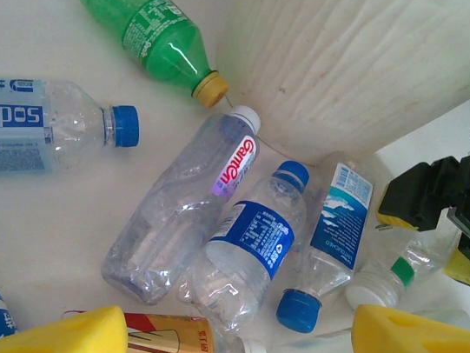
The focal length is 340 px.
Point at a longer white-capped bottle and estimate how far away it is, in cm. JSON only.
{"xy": [185, 209], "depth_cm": 24.0}
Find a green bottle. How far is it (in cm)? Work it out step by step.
Location: (150, 27)
Opposite edges: (133, 58), (181, 11)
Span in the image = √((181 - 133)² + (58 - 11)²) = 67 px
Actual span ≈ 5.7 cm
Distance = focal length · actual span / span in the image = 340 · 5.7 / 67 = 28.9 cm
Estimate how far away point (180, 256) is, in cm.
23.3
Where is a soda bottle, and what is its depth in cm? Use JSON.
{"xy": [16, 128], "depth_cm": 21.3}
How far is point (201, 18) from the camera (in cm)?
37.9
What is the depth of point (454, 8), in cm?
17.3
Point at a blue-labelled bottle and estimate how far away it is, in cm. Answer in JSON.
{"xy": [250, 249], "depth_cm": 23.6}
